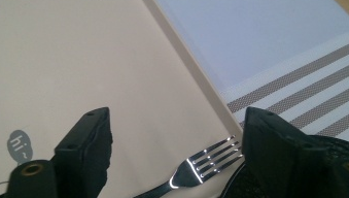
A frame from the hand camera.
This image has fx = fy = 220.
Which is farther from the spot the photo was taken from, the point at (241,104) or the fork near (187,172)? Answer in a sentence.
In this photo, of the point at (241,104) and the fork near (187,172), the more distant one is the point at (241,104).

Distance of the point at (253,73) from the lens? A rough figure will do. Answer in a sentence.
The distance from the camera to the point at (253,73) is 26 cm.

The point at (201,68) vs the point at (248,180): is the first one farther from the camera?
yes

